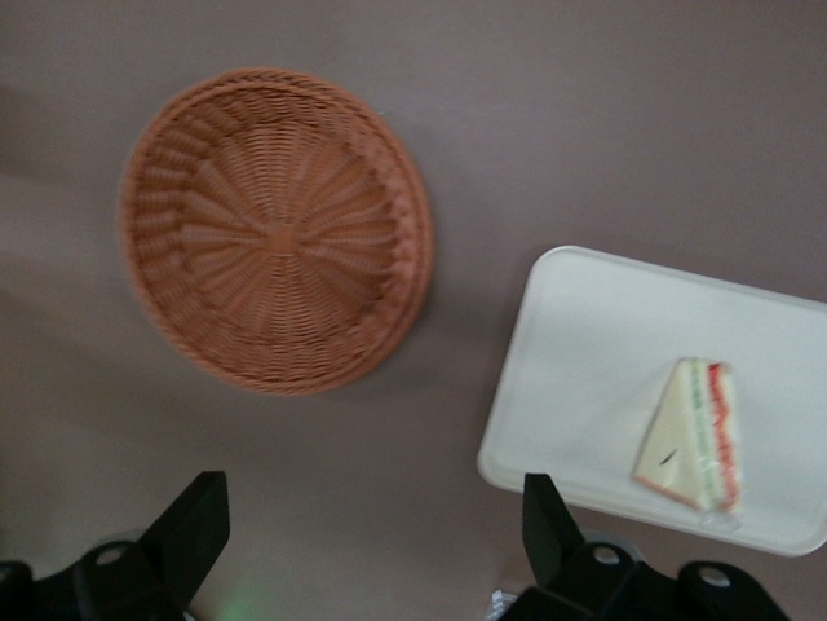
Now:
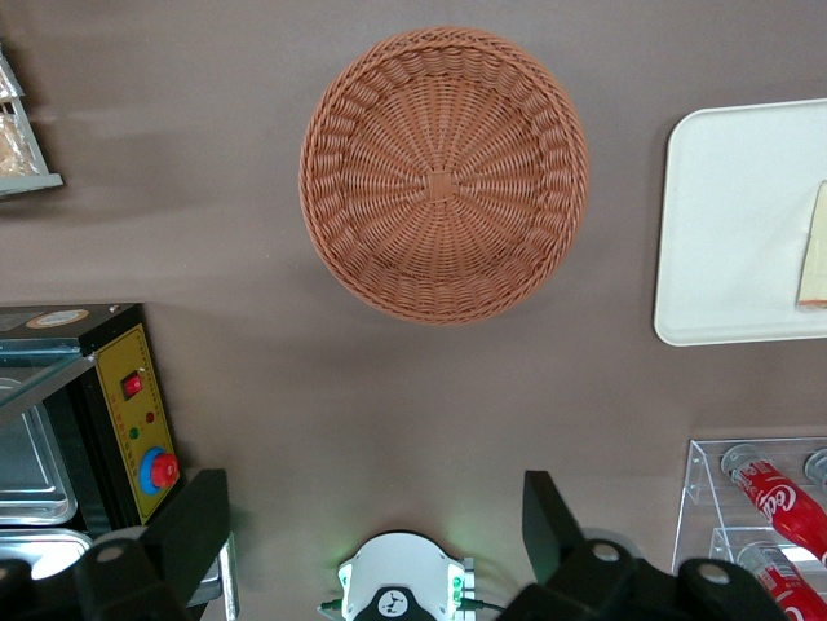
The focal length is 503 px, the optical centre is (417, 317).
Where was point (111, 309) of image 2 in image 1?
out of view
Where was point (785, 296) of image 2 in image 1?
[621, 466]
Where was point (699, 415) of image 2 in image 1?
[510, 566]
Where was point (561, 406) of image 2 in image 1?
[366, 512]
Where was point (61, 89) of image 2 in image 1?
out of view
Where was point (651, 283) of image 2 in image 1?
[488, 410]
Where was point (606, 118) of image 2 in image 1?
[476, 223]
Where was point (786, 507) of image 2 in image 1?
out of view
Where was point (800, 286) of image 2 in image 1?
[639, 460]
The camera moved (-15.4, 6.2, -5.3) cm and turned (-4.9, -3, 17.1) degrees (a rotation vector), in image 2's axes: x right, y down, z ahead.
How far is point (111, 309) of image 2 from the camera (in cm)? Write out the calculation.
Match in image 1: out of view, so can't triangulate
Depth ≈ 59.4 cm
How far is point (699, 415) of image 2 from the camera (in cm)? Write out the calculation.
Match in image 1: (510, 566)
Lens distortion: small
With the camera's turn undone = (510, 566) rotated by (4.9, 3, -17.1) degrees = (595, 477)
Disparity in x = 595 − 699 = -104 px
Pixels from centre = 595 − 417 = 178 px
Depth = (focal length × move right − pixels from centre × move ahead) ÷ disparity = (503 × (-15.4) − 178 × (-5.3)) ÷ (-104) = (-7746.2 − (-943.4)) ÷ (-104) = -6802.8 ÷ (-104) = 65.4 cm
